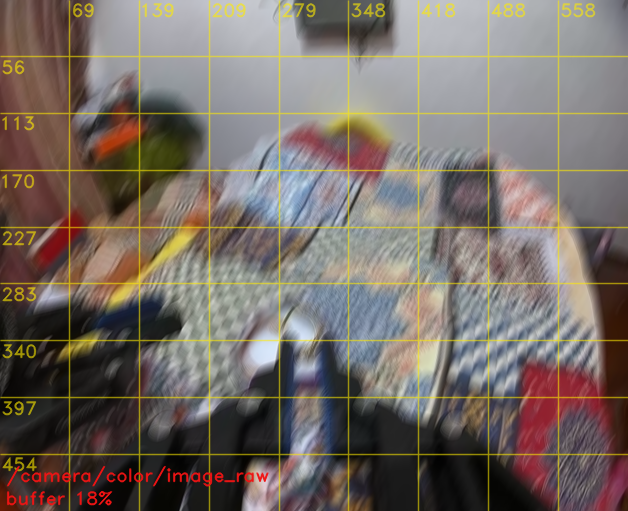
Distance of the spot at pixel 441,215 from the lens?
It's roughly 0.469 m from the lens.
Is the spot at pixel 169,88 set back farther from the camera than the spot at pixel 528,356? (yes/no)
Yes.
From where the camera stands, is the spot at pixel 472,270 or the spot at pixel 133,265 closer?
The spot at pixel 472,270, it seems.
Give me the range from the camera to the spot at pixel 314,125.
Looks like 1.322 m.
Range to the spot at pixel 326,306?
Estimated at 0.312 m.
